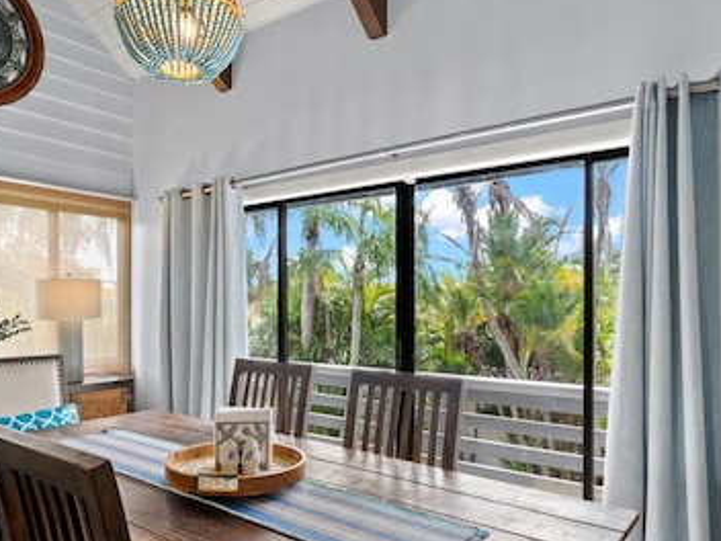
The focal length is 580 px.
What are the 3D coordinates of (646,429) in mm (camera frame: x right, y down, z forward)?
(1062, 603, 2226)

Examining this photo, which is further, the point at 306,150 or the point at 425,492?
the point at 306,150

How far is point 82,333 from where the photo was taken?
396 centimetres

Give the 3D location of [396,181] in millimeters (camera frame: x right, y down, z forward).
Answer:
(179, -470, 3175)

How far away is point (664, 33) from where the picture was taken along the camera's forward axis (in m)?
2.44

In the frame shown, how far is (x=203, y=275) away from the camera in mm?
3705

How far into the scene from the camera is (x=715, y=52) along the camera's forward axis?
2332 millimetres

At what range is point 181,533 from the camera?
4.43 feet

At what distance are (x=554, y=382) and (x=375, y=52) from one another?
6.38ft

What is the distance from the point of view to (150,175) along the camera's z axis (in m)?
4.33

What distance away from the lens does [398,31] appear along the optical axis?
3.13 meters

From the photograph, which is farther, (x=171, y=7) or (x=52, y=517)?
(x=171, y=7)

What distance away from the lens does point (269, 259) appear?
3.82 m

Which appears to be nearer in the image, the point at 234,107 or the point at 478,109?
the point at 478,109

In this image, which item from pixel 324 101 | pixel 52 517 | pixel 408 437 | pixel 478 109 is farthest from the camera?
pixel 324 101

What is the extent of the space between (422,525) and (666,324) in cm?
129

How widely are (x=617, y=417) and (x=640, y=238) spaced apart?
686mm

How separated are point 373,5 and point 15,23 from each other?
96.8 inches

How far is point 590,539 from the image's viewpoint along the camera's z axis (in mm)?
1400

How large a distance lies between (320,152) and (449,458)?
1.96 m

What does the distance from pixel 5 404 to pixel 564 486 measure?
2.69 metres

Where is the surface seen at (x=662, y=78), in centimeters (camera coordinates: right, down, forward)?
(110, -70, 229)

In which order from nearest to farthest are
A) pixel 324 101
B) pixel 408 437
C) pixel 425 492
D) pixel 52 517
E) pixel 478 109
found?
1. pixel 52 517
2. pixel 425 492
3. pixel 408 437
4. pixel 478 109
5. pixel 324 101
